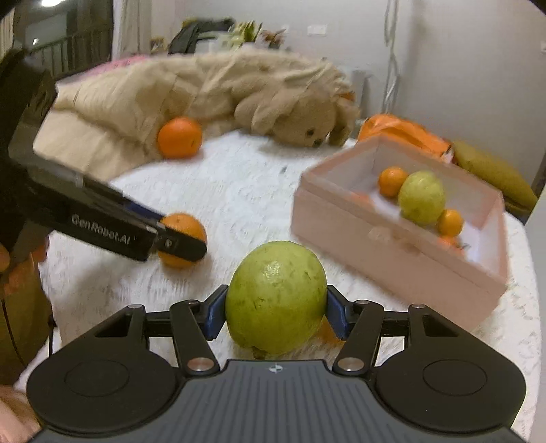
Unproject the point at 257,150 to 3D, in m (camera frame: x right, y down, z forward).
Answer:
(-0.031, -0.131, 0.412)

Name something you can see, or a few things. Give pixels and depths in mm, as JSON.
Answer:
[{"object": "guava", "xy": [275, 296], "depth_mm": 105}, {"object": "pink box", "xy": [392, 252], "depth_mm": 179}]

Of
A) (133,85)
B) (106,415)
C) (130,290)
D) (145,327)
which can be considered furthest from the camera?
(133,85)

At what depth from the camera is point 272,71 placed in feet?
1.84

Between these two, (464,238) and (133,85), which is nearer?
(464,238)

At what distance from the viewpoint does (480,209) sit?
0.26 m

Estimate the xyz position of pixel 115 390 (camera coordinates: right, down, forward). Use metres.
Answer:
(-0.036, 0.036, 0.040)

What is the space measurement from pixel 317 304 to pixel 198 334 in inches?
2.37

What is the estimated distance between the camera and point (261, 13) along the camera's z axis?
1738 millimetres

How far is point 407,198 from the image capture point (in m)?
0.26

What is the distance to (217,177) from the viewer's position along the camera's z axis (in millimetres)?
338

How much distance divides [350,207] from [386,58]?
186.3 centimetres

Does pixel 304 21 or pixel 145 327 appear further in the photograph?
pixel 304 21

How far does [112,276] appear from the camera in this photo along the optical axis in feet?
0.63

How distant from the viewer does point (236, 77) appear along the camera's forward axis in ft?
1.57

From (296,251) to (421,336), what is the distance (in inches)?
2.78

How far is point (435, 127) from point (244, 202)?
1.79 meters

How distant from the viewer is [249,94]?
44.0 cm
